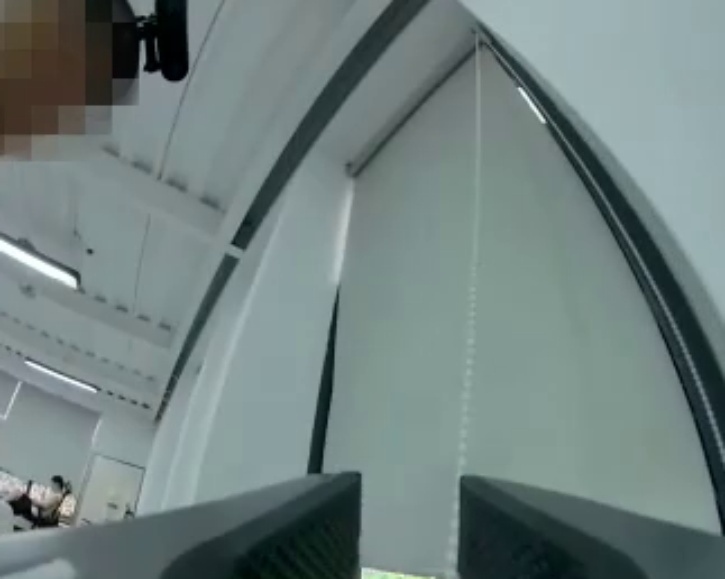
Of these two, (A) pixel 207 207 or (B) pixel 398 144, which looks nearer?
(B) pixel 398 144

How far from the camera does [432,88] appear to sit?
1072 mm

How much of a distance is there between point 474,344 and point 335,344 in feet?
1.53

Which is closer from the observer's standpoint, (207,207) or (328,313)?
(328,313)

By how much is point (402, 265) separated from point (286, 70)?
1.17 metres

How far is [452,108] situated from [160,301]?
2849 millimetres

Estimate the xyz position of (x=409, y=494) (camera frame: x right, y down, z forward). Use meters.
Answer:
(0.065, 0.311, 0.456)

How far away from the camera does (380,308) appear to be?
0.76 m

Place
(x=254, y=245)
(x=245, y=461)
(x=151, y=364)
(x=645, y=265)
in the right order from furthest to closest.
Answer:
1. (x=151, y=364)
2. (x=254, y=245)
3. (x=245, y=461)
4. (x=645, y=265)

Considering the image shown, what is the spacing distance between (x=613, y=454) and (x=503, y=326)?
22.8 cm

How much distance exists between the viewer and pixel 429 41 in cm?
99.2

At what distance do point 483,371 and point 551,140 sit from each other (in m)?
0.43

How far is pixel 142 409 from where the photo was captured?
511.5cm

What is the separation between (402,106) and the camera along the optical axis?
45.31 inches

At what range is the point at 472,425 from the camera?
42.3cm

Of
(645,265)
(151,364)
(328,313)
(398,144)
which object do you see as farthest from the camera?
(151,364)

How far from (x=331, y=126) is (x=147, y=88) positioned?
3.339 feet

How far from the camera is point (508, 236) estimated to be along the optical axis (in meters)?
0.52

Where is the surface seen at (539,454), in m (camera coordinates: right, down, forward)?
(0.198, 0.187, 0.324)

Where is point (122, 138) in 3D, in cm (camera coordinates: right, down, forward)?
(-135.0, -84.6, 165.7)

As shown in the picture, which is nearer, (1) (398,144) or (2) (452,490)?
(2) (452,490)

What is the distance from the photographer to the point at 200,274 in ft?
7.26

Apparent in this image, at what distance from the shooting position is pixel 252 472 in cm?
62.8
